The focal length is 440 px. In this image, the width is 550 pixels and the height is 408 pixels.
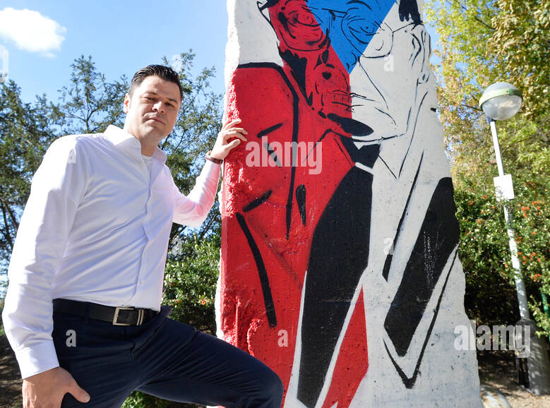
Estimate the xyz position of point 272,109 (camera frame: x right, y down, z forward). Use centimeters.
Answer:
(-2, -68, 318)

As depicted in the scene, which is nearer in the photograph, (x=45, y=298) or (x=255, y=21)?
(x=45, y=298)

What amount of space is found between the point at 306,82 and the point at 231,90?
1.88ft

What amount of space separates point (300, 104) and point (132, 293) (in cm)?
187

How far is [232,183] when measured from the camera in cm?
303

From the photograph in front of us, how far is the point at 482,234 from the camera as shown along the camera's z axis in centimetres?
750

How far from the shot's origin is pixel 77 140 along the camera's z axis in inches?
81.7

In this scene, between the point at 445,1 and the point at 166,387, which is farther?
the point at 445,1

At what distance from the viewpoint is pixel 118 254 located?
2.04 metres

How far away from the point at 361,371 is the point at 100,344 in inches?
72.0

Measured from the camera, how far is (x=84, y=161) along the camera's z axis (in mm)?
2036

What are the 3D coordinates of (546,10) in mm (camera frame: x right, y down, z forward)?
(4378, -3133, 6977)

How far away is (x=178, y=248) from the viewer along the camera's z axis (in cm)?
765

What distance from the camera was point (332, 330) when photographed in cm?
304

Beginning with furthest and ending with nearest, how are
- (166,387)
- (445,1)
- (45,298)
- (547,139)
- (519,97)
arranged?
(445,1) → (547,139) → (519,97) → (166,387) → (45,298)

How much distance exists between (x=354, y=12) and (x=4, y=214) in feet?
30.5

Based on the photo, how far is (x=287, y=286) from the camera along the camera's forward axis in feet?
9.81

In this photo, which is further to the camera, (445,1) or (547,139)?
(445,1)

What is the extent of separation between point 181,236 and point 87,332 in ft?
20.9

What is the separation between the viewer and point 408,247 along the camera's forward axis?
337 cm

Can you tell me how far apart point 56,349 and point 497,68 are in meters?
14.6

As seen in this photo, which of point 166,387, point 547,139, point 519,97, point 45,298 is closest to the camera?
point 45,298

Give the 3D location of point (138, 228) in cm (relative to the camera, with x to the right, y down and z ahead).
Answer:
(-67, 12, 219)
